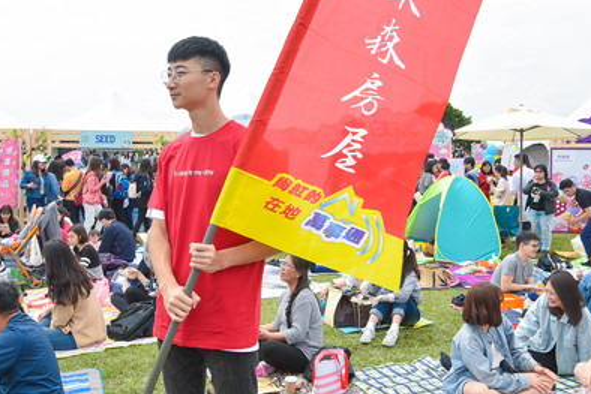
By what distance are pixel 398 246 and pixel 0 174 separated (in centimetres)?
1179

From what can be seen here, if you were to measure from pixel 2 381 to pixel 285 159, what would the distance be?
2.53 meters

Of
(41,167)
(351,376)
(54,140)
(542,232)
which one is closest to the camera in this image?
(351,376)

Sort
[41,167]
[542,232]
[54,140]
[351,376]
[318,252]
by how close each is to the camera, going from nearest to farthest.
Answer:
[318,252], [351,376], [542,232], [41,167], [54,140]

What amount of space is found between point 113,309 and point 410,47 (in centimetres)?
639

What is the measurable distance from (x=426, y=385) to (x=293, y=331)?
1.21m

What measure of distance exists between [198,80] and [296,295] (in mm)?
3369

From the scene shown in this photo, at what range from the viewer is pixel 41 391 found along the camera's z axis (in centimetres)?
346

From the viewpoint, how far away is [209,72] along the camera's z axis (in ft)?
6.75

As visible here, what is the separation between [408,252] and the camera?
659cm

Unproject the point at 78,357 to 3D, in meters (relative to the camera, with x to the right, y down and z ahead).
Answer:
(-2.06, 1.52, 5.64)

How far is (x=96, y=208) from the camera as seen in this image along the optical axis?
11417 millimetres

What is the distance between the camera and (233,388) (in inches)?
81.2

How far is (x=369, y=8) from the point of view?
6.49 feet

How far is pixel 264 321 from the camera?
22.3 feet

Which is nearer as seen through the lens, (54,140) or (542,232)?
(542,232)

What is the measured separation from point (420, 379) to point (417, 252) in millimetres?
5917

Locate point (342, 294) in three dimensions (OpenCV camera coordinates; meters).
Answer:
(0.54, 1.11, 6.61)

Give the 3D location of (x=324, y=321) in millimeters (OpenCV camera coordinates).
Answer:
(347, 1455, 6818)

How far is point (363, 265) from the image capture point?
1.94 meters

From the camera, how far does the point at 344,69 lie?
1.98 meters

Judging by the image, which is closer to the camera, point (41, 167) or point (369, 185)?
point (369, 185)

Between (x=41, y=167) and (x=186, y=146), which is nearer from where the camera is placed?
(x=186, y=146)
